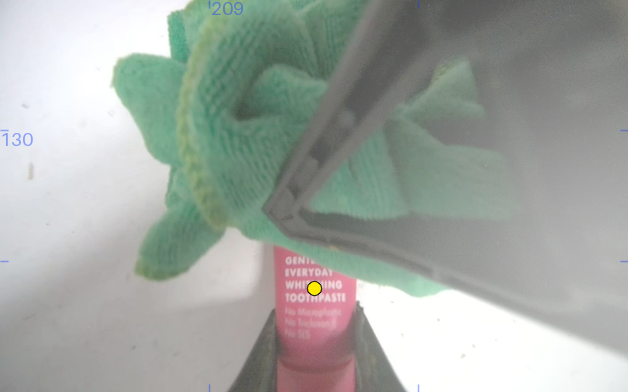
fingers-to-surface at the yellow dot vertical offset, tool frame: 2.1 centimeters up
